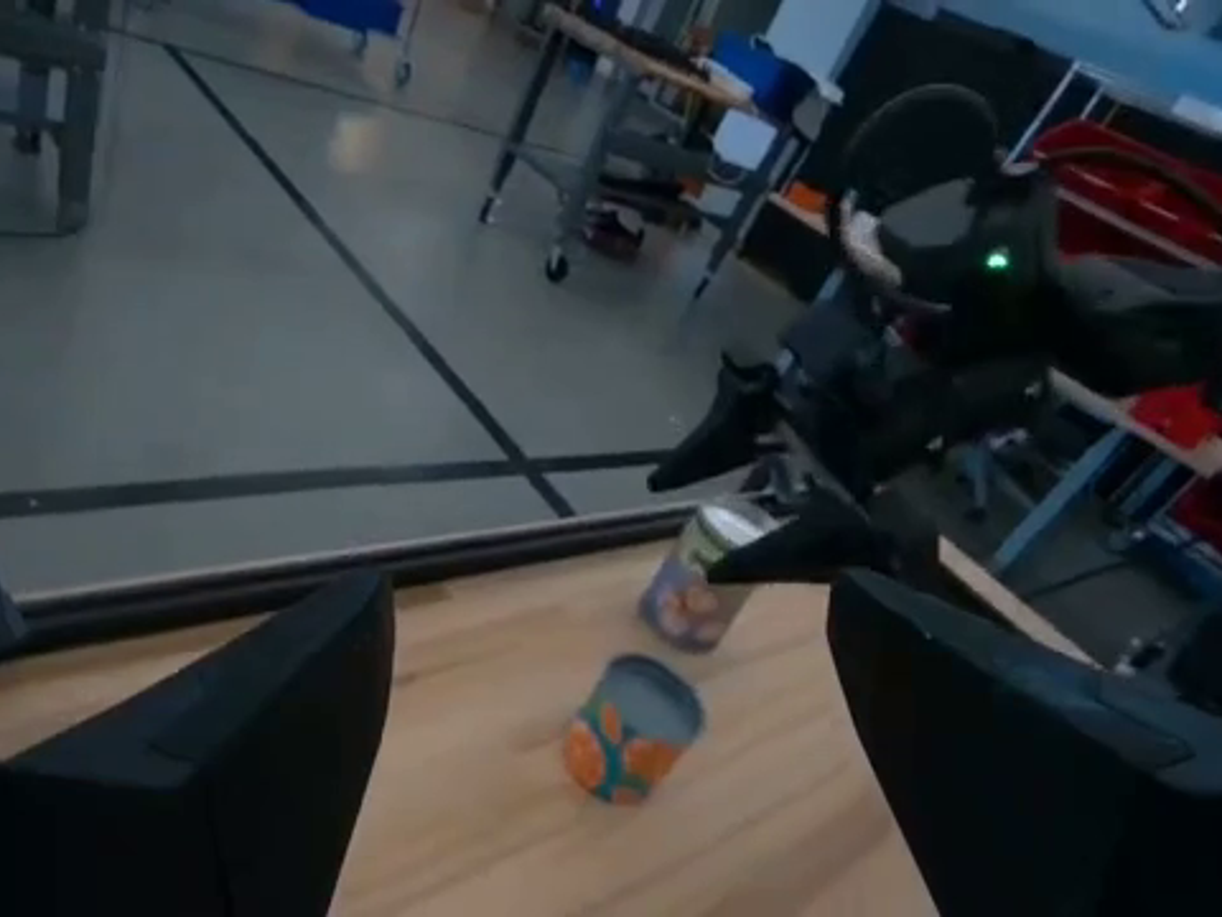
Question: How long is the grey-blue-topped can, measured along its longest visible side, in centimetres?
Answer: From one end to the other, the grey-blue-topped can is roughly 8.4 centimeters.

